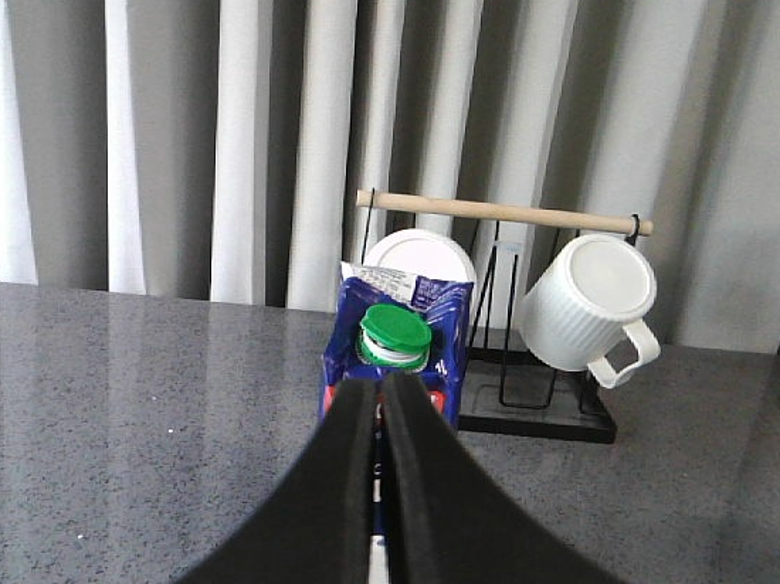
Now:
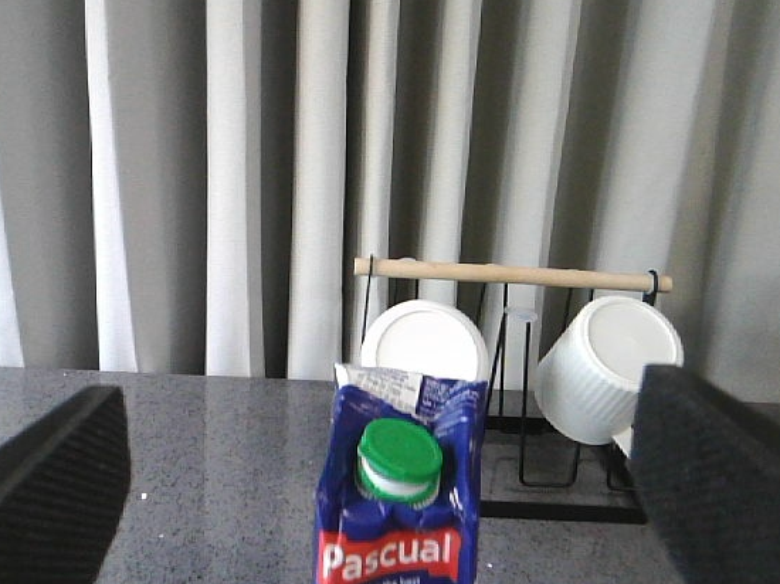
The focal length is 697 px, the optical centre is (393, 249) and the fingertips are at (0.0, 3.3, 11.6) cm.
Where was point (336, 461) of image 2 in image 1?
[341, 334]
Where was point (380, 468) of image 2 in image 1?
[379, 338]
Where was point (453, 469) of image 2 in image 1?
[440, 347]
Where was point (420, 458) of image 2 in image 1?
[413, 333]
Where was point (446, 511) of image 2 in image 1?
[432, 374]
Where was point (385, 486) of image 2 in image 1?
[381, 355]
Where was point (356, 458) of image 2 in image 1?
[358, 334]
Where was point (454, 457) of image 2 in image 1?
[442, 337]
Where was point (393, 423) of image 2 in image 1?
[391, 308]
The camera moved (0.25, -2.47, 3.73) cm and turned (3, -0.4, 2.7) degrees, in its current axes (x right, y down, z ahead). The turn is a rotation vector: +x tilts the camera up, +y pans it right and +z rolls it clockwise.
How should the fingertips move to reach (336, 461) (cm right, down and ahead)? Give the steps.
Match in image 1: (341, 334)
Lens distortion: small
Corrected for the turn = (341, 334) rotated by (-3, 0.4, -2.7) degrees = (350, 374)
Disparity in y = 374 - 461 = -87 px
Pixels from centre = 374 - 249 = 125 px
Depth = (focal length · move down - pixels from centre · move ahead) / disparity = (697 · (-2.47) - 125 · 3.73) / (-87) = (-1721.59 - 466.25) / (-87) = -2187.84 / (-87) = 25.1 cm
Right of the camera = (x - centre x) · depth / focal length = (336 - 393) · 25.1 / 697 = -2.1 cm
Down from the camera = (y - centre y) · depth / focal length = (461 - 249) · 25.1 / 697 = 7.6 cm
From the fingertips = (right, down, depth) - fingertips = (-2.1, 7.6, 25.1) - (0.0, 3.3, 11.6) = (-2.1, 4.3, 13.5) cm
Between the fingers? no
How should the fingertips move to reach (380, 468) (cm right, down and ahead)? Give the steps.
Match in image 1: (379, 338)
Lens distortion: small
Corrected for the turn = (379, 338) rotated by (-3, 0.4, -2.7) degrees = (389, 376)
Disparity in y = 376 - 468 = -92 px
Pixels from centre = 376 - 249 = 127 px
Depth = (focal length · move down - pixels from centre · move ahead) / disparity = (697 · (-2.47) - 127 · 3.73) / (-92) = (-1721.59 - 473.71) / (-92) = -2195.3 / (-92) = 23.9 cm
Right of the camera = (x - centre x) · depth / focal length = (380 - 393) · 23.9 / 697 = -0.4 cm
Down from the camera = (y - centre y) · depth / focal length = (468 - 249) · 23.9 / 697 = 7.5 cm
From the fingertips = (right, down, depth) - fingertips = (-0.4, 7.5, 23.9) - (0.0, 3.3, 11.6) = (-0.4, 4.2, 12.3) cm
Between the fingers? no
